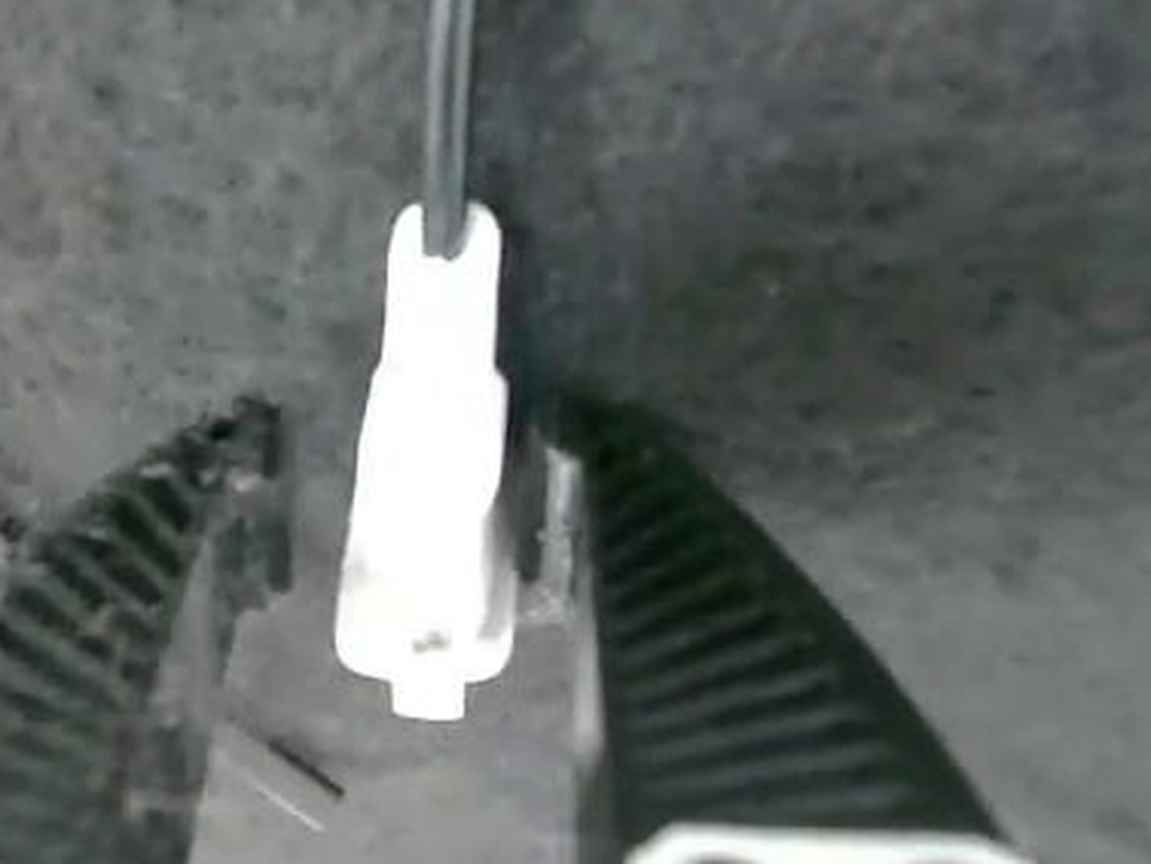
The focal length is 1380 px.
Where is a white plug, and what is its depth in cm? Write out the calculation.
Position in the image: (425, 612)
Endpoints: (358, 462), (502, 462)
Apparent span = 502 − 358 = 144 px
Physical span ≈ 1.2 cm
Distance = focal length × physical span ÷ apparent span = 1380 × 1.2 ÷ 144 = 11.5 cm
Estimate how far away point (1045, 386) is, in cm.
10.6
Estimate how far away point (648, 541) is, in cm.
10.6
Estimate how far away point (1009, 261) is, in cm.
9.8
